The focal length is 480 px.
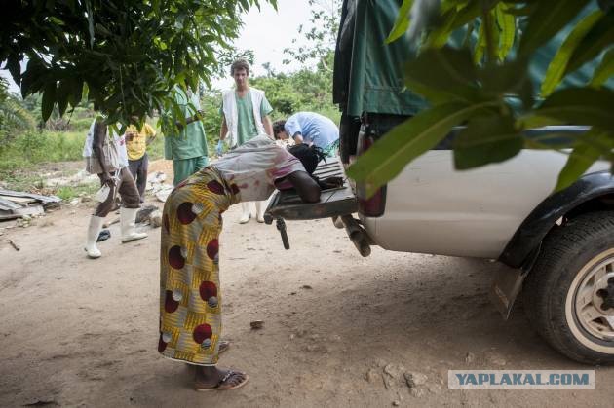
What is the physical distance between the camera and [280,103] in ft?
47.2

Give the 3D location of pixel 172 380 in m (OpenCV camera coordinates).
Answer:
(-0.77, 1.01, 2.72)

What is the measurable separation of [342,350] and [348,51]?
76.6 inches

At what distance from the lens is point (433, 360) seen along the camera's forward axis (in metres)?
2.59

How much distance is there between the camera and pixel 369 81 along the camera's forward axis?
2.42 meters

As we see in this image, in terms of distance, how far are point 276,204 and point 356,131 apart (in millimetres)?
891

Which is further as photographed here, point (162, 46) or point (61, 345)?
point (61, 345)

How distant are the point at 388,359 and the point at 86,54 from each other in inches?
83.3

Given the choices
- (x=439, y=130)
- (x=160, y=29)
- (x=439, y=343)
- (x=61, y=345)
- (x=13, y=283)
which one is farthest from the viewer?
(x=13, y=283)

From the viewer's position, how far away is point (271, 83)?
50.2ft

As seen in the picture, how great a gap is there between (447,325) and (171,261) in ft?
5.61

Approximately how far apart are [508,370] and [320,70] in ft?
47.3

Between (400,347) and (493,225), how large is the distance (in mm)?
916

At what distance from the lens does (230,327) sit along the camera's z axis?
10.9 feet

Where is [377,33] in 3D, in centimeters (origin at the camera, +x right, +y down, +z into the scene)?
(36, -87, 243)

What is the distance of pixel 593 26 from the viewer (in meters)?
0.52

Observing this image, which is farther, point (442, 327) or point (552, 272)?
point (442, 327)

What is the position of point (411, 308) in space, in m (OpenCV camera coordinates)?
(0.72, 0.71, 3.25)

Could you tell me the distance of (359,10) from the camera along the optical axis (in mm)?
2412

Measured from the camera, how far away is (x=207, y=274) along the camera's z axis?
2422 millimetres

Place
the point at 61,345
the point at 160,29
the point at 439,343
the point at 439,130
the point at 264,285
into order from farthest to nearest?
the point at 264,285, the point at 61,345, the point at 439,343, the point at 160,29, the point at 439,130

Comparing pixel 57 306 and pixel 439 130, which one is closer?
pixel 439 130

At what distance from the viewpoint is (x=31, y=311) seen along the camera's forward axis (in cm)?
396
